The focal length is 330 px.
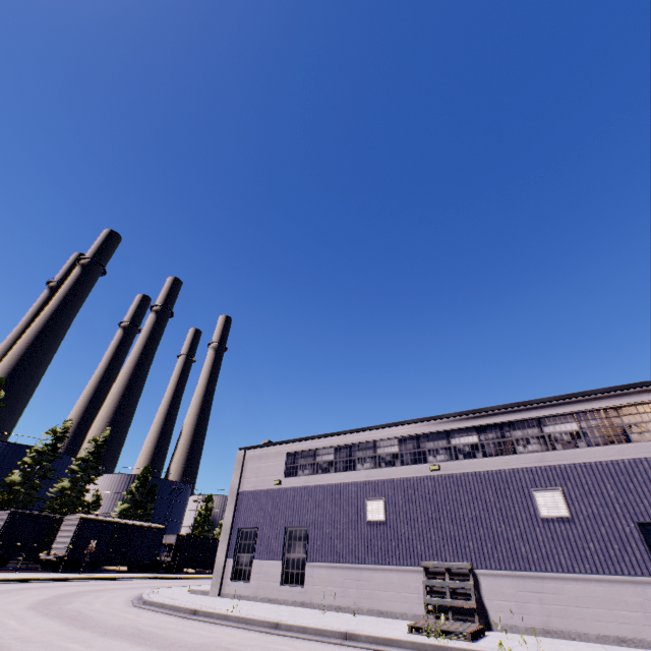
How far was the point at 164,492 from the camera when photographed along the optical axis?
59688 millimetres

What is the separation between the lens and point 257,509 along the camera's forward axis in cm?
1930

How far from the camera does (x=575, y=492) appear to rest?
12258 mm

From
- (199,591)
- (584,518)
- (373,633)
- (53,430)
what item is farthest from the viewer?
(53,430)

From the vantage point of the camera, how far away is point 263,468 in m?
20.6

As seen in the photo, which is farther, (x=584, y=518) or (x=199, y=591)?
(x=199, y=591)

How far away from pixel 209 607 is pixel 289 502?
592cm

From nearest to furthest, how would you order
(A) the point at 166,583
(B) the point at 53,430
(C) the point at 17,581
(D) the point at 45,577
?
(C) the point at 17,581
(D) the point at 45,577
(A) the point at 166,583
(B) the point at 53,430

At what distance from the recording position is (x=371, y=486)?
53.9ft

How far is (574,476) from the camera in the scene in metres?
12.5

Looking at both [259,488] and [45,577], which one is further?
[45,577]

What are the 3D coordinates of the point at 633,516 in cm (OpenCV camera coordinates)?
(1055, 654, 1116)

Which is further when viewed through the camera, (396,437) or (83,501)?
(83,501)

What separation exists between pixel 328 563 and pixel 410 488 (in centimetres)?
536

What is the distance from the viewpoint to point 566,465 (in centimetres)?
1282

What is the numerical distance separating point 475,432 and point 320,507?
885cm

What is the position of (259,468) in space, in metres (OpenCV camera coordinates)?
(-4.20, 9.14, 20.81)

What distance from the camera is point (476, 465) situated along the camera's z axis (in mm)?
14461

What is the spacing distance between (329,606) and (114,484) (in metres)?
58.6

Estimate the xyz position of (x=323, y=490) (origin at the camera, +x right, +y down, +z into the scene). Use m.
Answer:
(-0.08, 8.97, 17.67)

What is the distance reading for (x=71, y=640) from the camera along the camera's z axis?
338 inches

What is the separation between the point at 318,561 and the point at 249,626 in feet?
16.8

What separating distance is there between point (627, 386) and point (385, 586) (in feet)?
42.4
